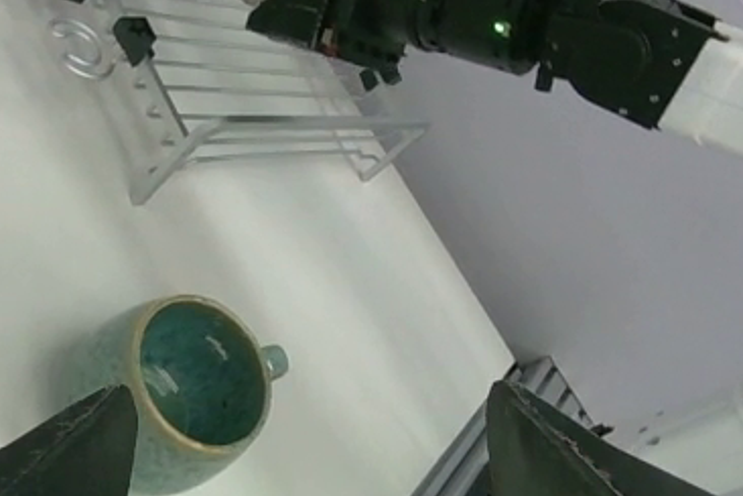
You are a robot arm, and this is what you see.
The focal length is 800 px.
### Judging by the picture, is the gripper right of the handle seen at column 277, row 360 or left of it?
right

### Name the horizontal side of the gripper, as seen in the picture, where the speckled teal-green ceramic mug seen at column 199, row 377 is.
left

### Moving the gripper 10 centimetres ahead, are its fingertips left short of the speckled teal-green ceramic mug seen at column 199, row 377? (Y/N)
Y

